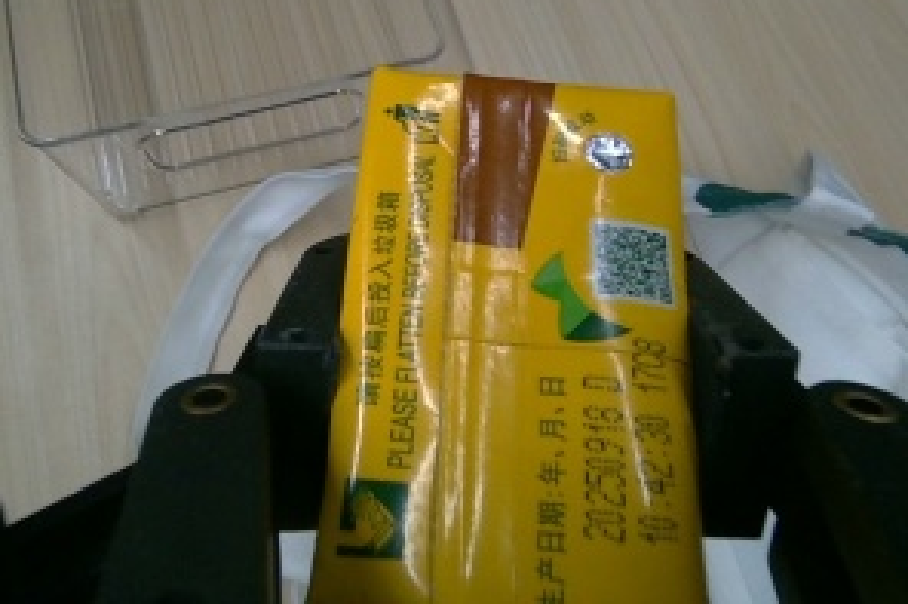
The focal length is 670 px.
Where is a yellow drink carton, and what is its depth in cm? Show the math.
Pixel: (516, 329)
Edge pixels: (342, 335), (685, 335)
Size in the image = 685 - 342 = 343 px
True size ~ 4.0 cm
Depth = focal length * true size / size in the image = 670 * 4.0 / 343 = 7.8 cm
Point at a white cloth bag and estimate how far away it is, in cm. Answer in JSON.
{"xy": [888, 329], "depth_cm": 26.6}
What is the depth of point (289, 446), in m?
0.08
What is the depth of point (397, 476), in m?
0.07
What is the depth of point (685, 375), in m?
0.08
